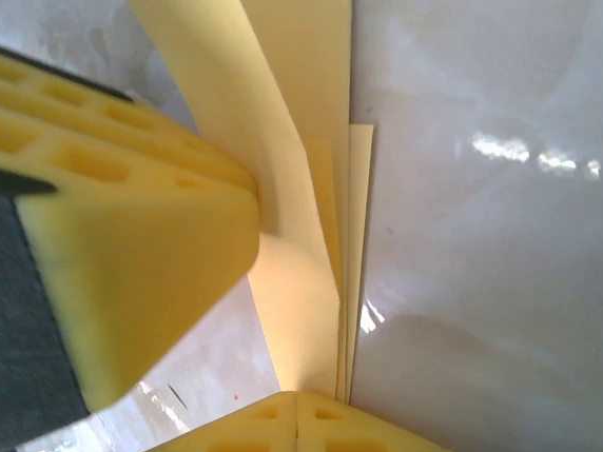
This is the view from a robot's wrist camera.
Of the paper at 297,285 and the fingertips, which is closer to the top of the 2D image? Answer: the paper at 297,285
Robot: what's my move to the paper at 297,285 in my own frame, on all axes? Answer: 0.001 m left / 0.031 m up / 0.005 m forward
